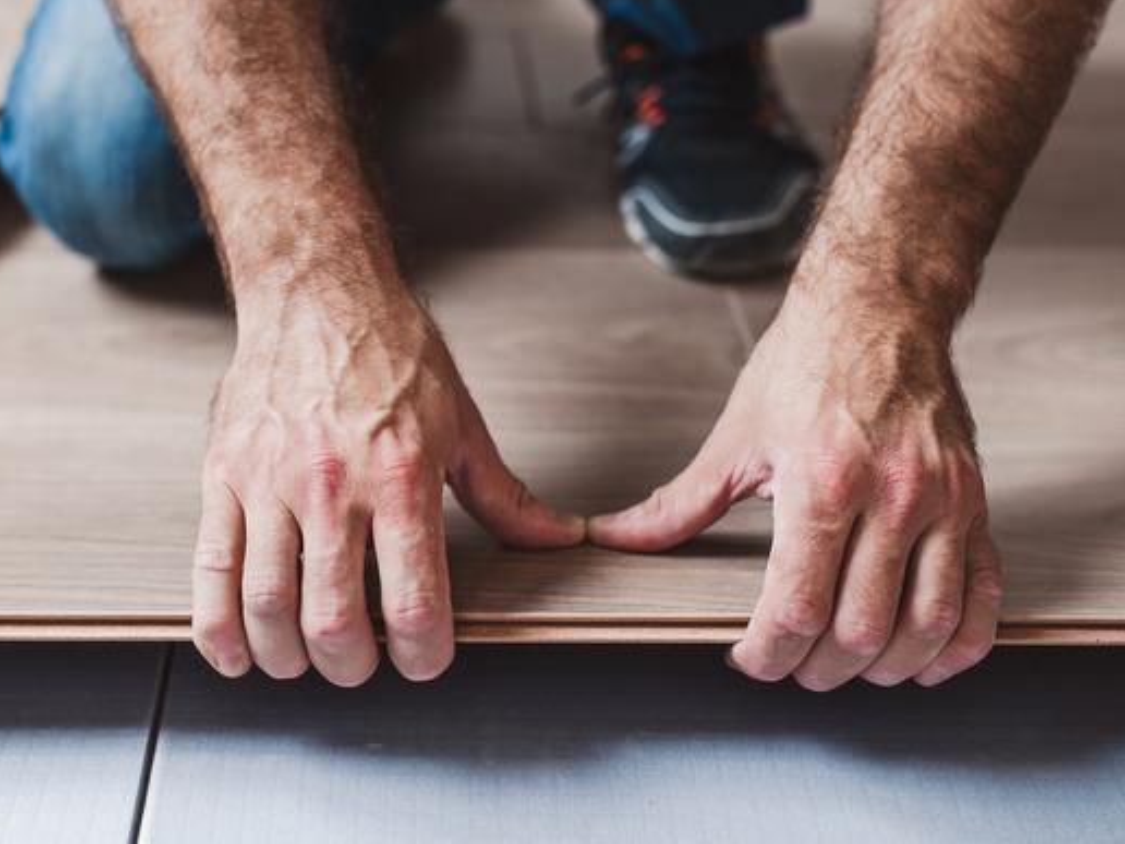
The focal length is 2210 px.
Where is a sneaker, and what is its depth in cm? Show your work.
Position in the image: (707, 158)
Edge pixels: (626, 25), (768, 273)
Apparent size = sqrt((768 - 626)^2 + (273 - 25)^2) = 286 px
Physical size: about 15.0 cm
Depth = focal length * physical size / apparent size = 2210 * 15.0 / 286 = 115.9 cm
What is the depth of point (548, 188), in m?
1.227
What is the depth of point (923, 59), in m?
0.930
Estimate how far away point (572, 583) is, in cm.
90.8
